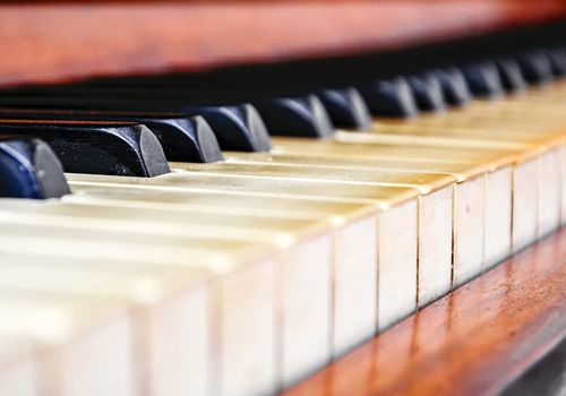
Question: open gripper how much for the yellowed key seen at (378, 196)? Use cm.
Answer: 2.4 cm

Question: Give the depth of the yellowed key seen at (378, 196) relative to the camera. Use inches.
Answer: 10.4 in

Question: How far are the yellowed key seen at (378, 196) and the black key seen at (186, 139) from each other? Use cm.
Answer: 5.0 cm

